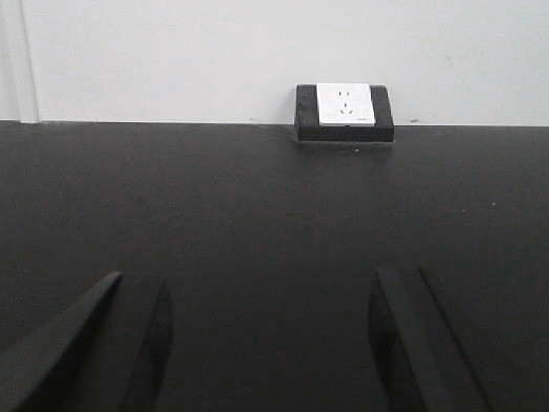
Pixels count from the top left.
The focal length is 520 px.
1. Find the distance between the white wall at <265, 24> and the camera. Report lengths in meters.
0.785 meters.
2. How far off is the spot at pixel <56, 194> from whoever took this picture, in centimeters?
59.6 centimeters.
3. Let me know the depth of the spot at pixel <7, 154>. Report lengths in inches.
28.0 inches.
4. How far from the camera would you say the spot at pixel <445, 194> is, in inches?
24.4 inches.
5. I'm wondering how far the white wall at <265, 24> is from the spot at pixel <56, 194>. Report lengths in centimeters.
40.2 centimeters.
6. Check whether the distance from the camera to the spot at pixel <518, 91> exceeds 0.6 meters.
Yep.
